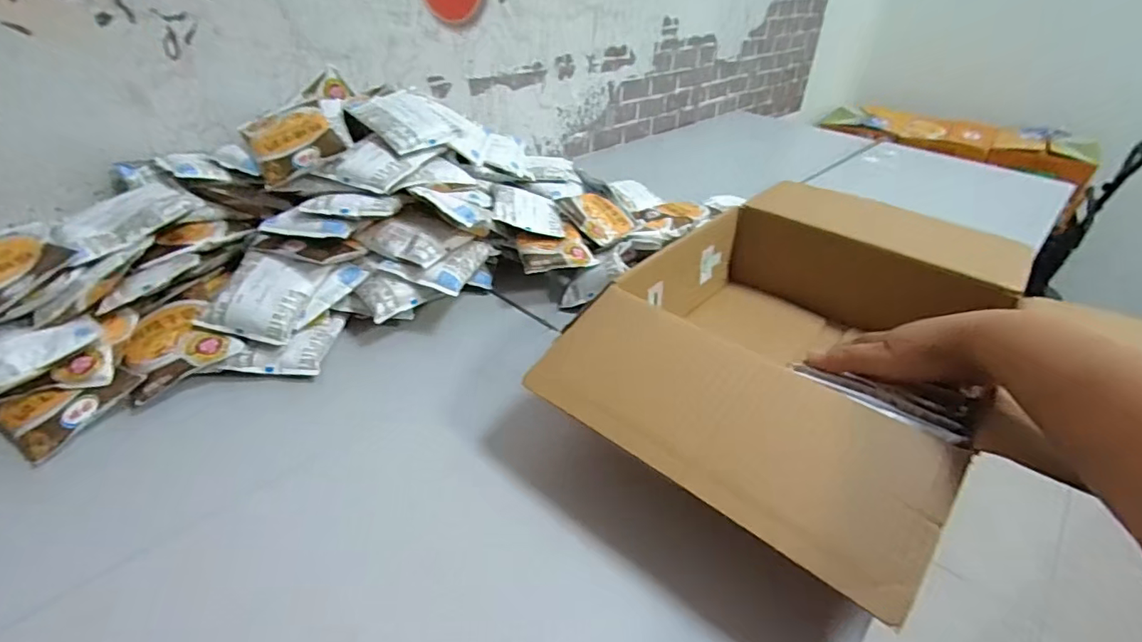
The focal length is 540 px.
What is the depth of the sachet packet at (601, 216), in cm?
74.4
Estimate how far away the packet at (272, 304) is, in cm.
56.5
